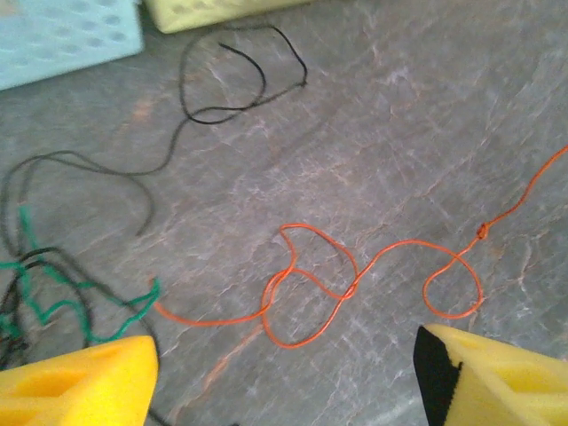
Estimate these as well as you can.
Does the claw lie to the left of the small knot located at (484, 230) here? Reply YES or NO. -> YES.
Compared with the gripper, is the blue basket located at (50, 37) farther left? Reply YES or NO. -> YES.
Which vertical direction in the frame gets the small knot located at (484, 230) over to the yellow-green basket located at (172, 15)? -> Up.
